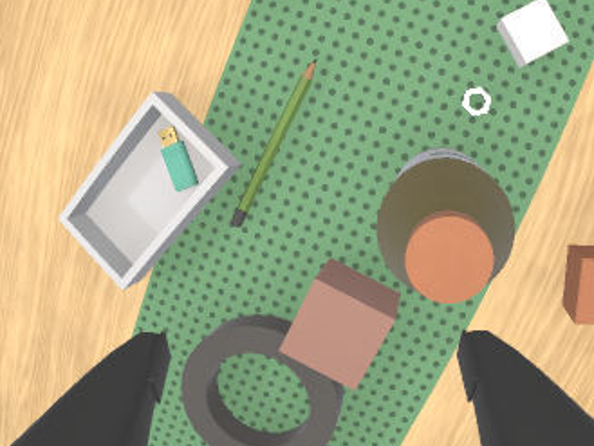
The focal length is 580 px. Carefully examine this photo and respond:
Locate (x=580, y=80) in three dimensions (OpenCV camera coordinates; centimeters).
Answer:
(17.7, -9.1, 32.5)

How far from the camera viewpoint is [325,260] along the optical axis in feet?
1.258

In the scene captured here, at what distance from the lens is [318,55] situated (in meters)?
0.361

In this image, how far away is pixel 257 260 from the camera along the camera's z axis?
395 mm

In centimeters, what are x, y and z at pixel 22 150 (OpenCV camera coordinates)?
(-22.1, -5.9, 42.6)

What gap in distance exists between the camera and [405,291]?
375mm

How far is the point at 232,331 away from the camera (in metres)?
0.382

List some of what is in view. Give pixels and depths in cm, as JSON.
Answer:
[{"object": "bottle", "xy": [445, 239], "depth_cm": 18.6}, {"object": "plug", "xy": [177, 159], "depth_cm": 38.3}, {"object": "nut", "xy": [482, 94], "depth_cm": 33.3}, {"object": "pencil", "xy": [273, 145], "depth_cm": 37.0}, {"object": "cube", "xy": [342, 324], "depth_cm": 33.3}]

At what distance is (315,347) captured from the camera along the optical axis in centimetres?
34.0

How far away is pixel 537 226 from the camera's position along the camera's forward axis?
347mm

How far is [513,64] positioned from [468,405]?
232 mm

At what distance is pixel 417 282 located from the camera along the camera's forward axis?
0.627 feet
